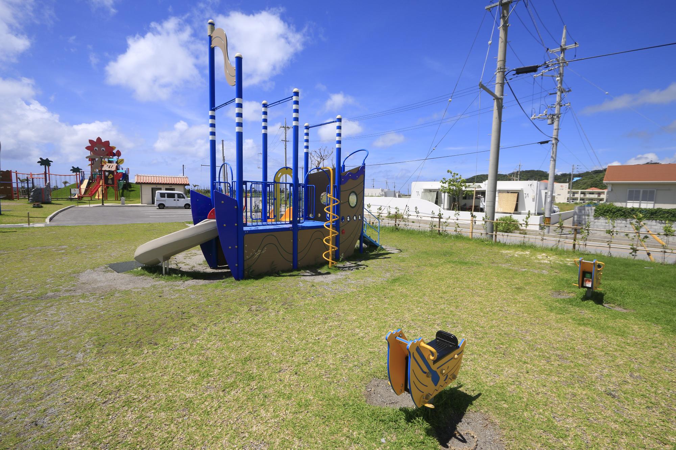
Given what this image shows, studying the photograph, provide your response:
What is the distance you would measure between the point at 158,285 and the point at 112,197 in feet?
134

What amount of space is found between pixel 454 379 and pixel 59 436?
3.43 m

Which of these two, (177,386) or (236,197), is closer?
(177,386)

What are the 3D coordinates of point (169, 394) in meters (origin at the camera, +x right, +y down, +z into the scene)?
(-1.66, 1.67, 3.01)

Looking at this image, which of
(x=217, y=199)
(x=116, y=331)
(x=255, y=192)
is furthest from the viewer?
(x=255, y=192)

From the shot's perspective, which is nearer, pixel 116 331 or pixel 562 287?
pixel 116 331

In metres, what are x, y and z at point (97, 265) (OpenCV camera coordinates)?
(-6.35, 1.06, 8.07)

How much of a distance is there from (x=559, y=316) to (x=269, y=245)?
5.98 metres

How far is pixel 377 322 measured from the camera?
4809 millimetres

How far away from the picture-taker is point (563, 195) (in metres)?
42.8

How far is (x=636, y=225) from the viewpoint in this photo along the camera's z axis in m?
10.4

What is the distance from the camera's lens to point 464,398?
120 inches

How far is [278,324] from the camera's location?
4.72 m

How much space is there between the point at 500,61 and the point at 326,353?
521 inches

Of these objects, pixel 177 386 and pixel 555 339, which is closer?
pixel 177 386

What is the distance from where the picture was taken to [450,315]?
5.19 metres

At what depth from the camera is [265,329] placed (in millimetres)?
4547

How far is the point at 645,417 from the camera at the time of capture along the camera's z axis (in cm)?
282

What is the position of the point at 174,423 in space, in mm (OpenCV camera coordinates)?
(-1405, 1711, 2633)

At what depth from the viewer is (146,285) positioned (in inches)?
257

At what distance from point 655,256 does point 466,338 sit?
10.8 metres

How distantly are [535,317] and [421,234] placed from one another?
33.3 feet

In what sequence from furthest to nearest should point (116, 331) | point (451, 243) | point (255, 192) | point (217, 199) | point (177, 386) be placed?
1. point (451, 243)
2. point (255, 192)
3. point (217, 199)
4. point (116, 331)
5. point (177, 386)
